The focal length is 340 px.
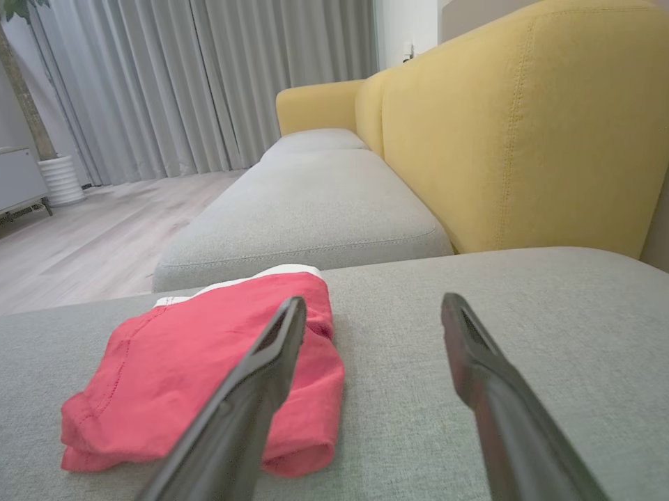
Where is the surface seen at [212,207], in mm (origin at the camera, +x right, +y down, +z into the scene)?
(-293, -102, 879)

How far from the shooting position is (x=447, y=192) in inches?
28.13

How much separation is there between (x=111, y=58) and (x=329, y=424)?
403.1 centimetres

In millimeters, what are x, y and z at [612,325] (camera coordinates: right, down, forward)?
(236, 63, 263)

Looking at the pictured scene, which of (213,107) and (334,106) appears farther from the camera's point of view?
(213,107)

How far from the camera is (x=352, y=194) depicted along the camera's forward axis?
80.4 centimetres

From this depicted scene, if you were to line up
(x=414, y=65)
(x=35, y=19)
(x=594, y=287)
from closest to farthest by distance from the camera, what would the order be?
(x=594, y=287) < (x=414, y=65) < (x=35, y=19)

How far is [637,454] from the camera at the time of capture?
16.2 cm

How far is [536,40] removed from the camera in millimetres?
461

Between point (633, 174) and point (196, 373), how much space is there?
65.1 centimetres

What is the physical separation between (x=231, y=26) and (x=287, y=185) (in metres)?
2.974

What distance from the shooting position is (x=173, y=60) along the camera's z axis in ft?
10.729

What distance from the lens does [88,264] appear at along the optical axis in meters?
1.636

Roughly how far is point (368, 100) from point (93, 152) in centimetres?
302.0

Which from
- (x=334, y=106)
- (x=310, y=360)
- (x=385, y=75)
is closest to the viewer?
(x=310, y=360)

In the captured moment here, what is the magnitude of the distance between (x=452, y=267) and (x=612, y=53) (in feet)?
1.240

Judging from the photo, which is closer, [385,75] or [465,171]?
[465,171]

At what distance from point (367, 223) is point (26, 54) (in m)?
3.869

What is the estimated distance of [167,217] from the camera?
7.237ft

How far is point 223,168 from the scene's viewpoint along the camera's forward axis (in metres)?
3.621

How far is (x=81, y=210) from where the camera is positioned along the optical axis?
269.9 cm

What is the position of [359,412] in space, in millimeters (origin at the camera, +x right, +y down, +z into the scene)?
(16, 104, 212)

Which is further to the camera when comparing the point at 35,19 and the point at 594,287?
the point at 35,19
